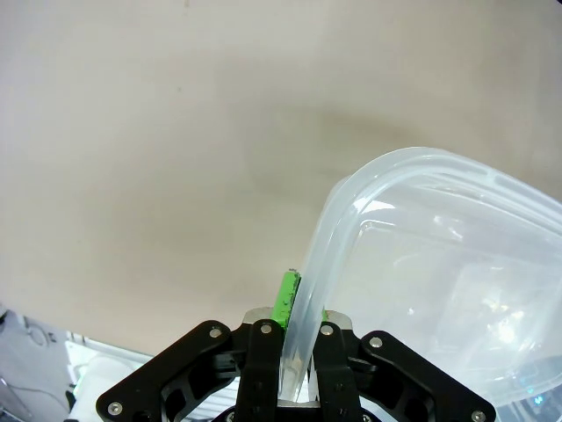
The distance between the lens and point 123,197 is 0.32 metres.
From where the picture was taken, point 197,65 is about 0.28 metres away.
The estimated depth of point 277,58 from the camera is 0.28 metres.
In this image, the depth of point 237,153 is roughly 0.31 metres.
